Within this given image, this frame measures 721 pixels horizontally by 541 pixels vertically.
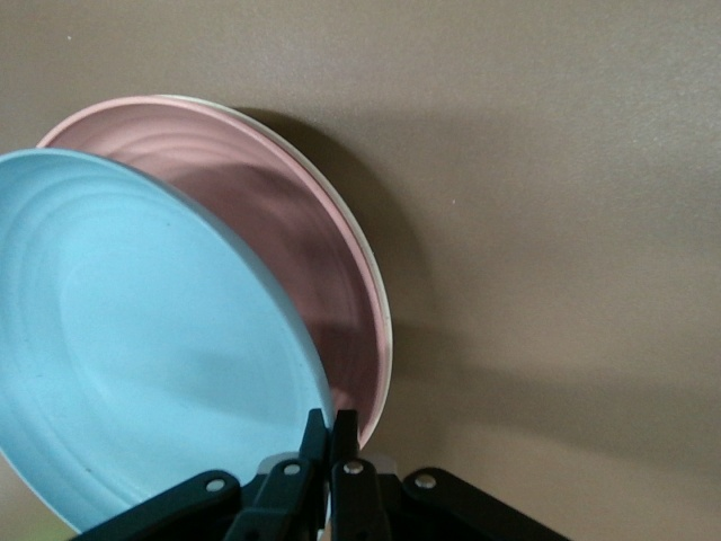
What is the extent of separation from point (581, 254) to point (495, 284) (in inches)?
1.39

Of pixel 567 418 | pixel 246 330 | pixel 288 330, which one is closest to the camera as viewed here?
pixel 288 330

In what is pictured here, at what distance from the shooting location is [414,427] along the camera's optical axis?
218mm

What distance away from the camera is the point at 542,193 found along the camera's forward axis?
0.168 m

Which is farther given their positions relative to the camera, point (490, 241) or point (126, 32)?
point (126, 32)

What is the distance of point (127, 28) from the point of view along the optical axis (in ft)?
0.665

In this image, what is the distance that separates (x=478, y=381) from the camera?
0.200m

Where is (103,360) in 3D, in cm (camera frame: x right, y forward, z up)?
(-12.1, 20.2, -4.1)

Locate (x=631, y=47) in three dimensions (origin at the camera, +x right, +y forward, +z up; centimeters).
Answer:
(9.0, 14.6, 7.6)

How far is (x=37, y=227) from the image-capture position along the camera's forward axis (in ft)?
0.567

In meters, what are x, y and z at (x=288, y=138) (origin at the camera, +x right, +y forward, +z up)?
(-0.033, 0.193, 0.059)

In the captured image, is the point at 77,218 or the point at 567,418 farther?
the point at 567,418

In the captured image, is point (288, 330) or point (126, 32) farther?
point (126, 32)

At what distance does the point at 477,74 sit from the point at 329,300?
0.110 meters

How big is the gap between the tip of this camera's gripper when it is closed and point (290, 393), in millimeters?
23

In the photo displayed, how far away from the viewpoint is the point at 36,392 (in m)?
0.211

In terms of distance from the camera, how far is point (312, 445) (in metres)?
0.133

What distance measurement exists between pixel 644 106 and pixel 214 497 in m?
0.179

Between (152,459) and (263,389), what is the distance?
0.277ft

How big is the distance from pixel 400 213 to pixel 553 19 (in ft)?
0.290

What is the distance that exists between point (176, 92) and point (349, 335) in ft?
0.459

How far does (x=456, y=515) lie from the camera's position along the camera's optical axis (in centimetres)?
9.5

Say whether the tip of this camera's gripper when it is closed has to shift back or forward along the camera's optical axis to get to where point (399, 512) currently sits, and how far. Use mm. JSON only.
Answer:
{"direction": "back", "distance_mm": 57}

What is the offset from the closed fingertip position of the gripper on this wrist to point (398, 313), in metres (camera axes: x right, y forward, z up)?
(0.027, 0.037, 0.041)

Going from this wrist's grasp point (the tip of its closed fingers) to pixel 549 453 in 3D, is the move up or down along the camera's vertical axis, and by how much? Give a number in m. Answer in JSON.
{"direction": "down", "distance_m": 0.024}

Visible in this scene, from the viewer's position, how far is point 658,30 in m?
0.142

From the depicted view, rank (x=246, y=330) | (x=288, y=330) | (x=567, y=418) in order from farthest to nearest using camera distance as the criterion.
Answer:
(x=567, y=418), (x=246, y=330), (x=288, y=330)
